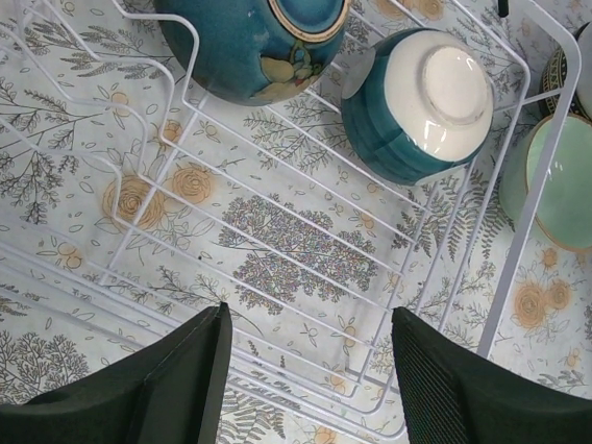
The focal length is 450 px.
The blue-rimmed bowl located at (418, 94) is approximately 10 centimeters in width.
The Euclidean distance from the blue-rimmed bowl located at (418, 94) to the pale green bowl located at (577, 211) measures 22 centimeters.
Between the blue-rimmed bowl located at (418, 94) and the pale green bowl located at (577, 211), the one that comes first in depth is the blue-rimmed bowl.
